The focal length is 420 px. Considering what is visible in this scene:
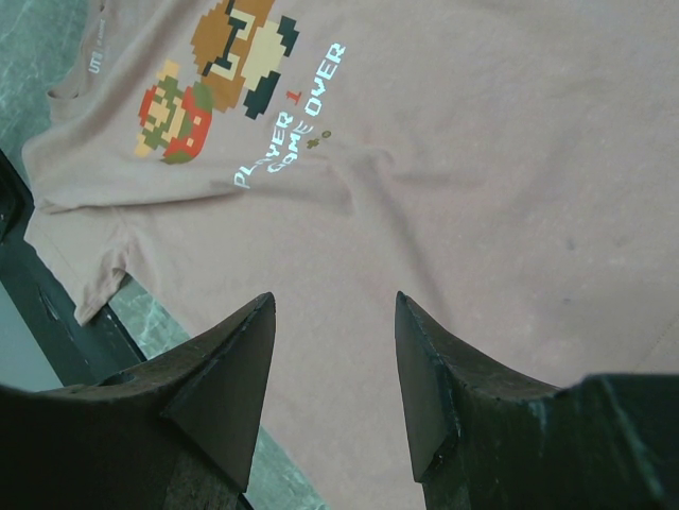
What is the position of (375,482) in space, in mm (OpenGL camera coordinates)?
(19, -162, -292)

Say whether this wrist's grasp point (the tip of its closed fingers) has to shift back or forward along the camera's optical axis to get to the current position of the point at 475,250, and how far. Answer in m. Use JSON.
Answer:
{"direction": "forward", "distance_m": 0.111}

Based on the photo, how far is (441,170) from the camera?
0.270 m

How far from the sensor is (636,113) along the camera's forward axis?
221mm

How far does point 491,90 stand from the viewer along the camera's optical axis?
25.5 centimetres

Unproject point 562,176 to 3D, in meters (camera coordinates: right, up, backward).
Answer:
(0.123, 0.044, -0.237)

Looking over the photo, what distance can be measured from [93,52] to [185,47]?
0.455ft

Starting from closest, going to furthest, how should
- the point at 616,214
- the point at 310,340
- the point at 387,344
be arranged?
the point at 616,214
the point at 387,344
the point at 310,340

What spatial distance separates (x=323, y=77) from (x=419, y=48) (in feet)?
0.243

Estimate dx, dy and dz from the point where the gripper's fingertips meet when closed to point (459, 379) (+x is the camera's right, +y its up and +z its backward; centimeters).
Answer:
(2.5, -0.4, 7.5)

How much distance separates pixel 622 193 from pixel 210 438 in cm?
23.6

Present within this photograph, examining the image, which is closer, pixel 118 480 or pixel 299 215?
pixel 118 480

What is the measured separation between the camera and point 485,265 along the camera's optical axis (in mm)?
257

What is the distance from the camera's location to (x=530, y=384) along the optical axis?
73mm

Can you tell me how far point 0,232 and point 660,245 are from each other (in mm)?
677

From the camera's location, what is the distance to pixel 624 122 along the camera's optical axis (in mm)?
223

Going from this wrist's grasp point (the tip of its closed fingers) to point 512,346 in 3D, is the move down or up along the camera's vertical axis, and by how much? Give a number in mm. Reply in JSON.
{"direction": "down", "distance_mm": 38}

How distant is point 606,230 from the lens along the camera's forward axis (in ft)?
0.746

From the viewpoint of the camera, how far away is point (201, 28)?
1.205 feet

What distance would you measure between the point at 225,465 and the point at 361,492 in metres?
0.244

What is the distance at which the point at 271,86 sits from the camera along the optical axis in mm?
332

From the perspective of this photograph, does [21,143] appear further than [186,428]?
Yes

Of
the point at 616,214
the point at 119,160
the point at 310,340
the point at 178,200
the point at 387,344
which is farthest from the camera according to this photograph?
the point at 119,160

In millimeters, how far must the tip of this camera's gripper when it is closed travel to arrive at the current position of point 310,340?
175

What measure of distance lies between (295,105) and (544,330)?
0.771 feet

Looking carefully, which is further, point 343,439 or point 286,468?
point 286,468

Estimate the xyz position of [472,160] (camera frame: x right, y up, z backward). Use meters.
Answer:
(0.078, 0.058, -0.261)
